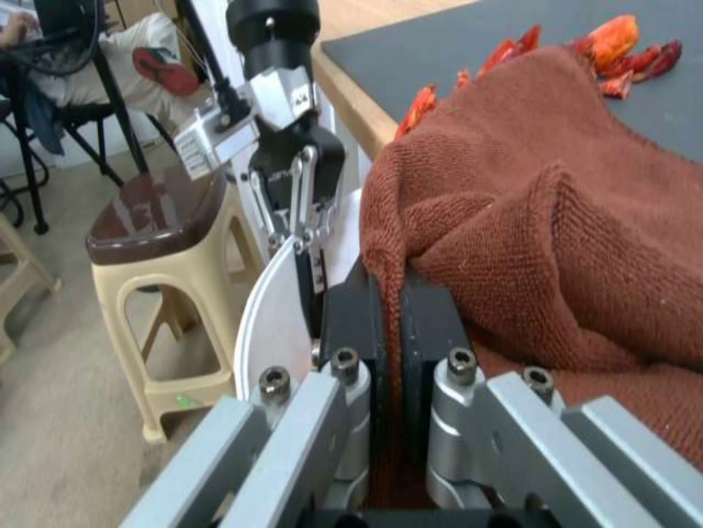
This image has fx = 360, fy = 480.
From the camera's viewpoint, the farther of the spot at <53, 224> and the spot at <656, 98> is the spot at <53, 224>.
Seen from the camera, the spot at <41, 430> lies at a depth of 1.07 metres.
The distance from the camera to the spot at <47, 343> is 1.30 metres.
